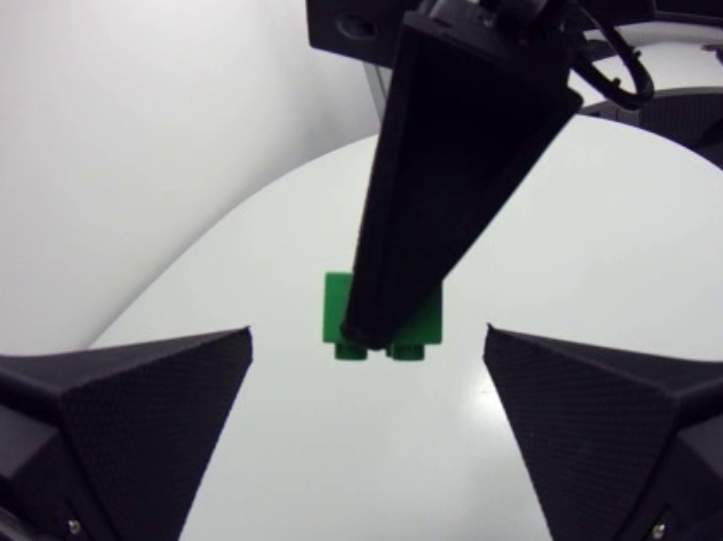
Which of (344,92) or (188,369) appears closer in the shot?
(188,369)

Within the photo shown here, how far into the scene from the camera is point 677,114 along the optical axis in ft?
2.566

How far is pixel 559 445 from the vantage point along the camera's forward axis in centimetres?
7.4

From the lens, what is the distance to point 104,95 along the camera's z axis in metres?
0.515

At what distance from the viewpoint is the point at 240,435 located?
359 millimetres

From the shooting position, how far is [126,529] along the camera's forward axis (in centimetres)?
4.8

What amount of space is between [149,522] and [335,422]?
0.997ft

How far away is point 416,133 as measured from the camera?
0.084 metres

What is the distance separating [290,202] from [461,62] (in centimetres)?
66.9

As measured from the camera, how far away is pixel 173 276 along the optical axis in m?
0.645

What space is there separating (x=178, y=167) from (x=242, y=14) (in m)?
0.387

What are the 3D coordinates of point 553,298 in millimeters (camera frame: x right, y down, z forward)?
(198, 33, 372)

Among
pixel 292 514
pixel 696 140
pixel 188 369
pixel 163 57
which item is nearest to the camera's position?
pixel 188 369

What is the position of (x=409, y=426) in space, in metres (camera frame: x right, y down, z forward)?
(0.041, 0.136, 0.320)

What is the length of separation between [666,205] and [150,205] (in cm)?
83.5

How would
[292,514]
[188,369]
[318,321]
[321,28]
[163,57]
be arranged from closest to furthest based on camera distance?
[188,369] < [321,28] < [292,514] < [318,321] < [163,57]

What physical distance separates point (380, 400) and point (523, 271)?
213 mm

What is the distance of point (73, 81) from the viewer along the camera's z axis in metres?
0.457

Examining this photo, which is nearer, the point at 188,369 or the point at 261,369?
the point at 188,369

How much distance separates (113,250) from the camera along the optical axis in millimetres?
591

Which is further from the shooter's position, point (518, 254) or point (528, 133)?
point (518, 254)

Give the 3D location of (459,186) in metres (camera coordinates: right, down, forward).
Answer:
(0.022, -0.018, 0.083)

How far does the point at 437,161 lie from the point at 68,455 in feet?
0.291
